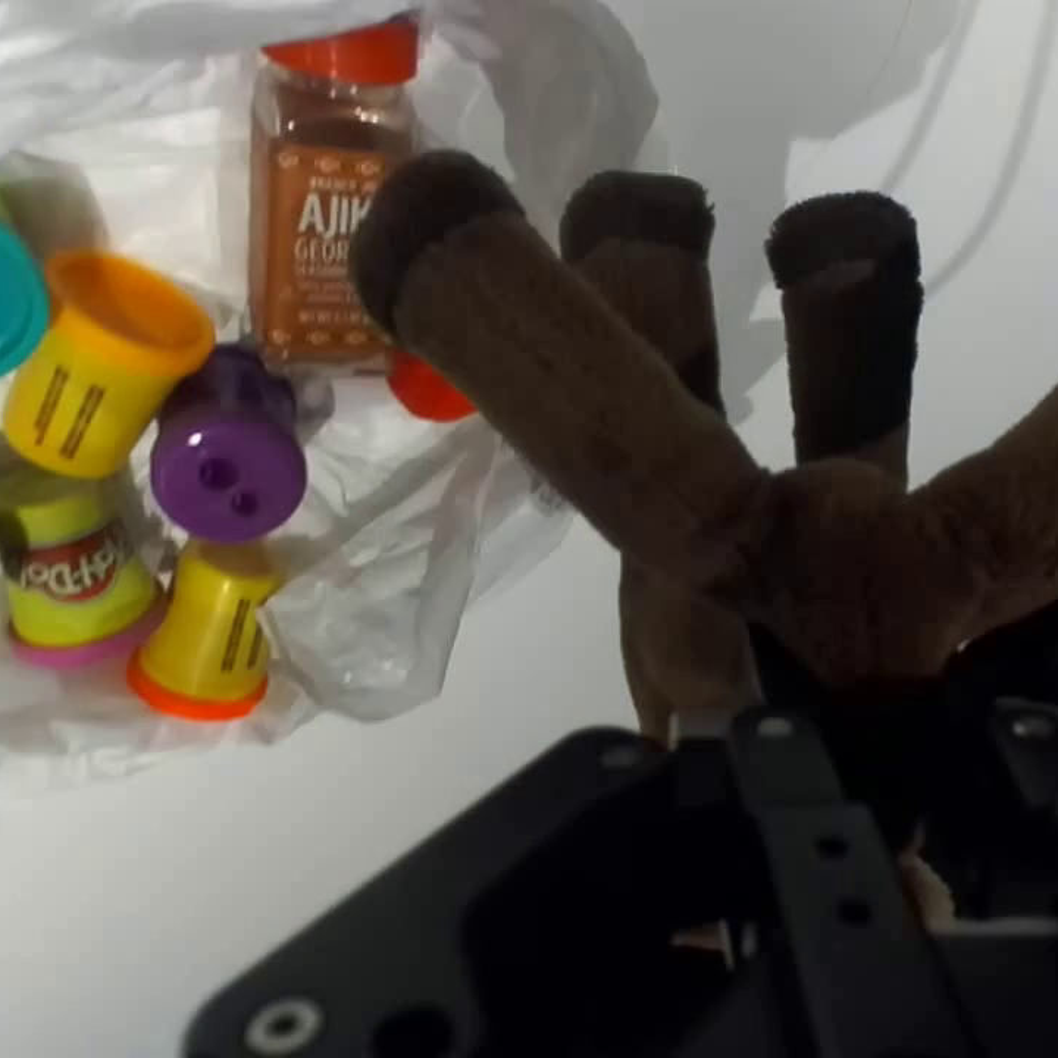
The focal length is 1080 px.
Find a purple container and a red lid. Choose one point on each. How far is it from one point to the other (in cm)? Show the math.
Purple container: at (228, 457), depth ~ 33.0 cm
Red lid: at (366, 56), depth ~ 30.6 cm
Difference in the image plane ~ 12.2 cm
Depth difference = 33.0 - 30.6 = 2.4 cm
Total distance = sqrt(difference in the image plane**2 + depth difference**2) = sqrt(12.2**2 + 2.4**2) = 12.4 cm
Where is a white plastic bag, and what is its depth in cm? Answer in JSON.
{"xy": [78, 97], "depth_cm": 27.5}
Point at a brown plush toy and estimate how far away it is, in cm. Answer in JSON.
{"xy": [855, 563], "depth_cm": 14.4}
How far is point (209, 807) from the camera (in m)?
0.501
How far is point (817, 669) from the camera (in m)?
0.146
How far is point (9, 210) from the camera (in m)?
0.312
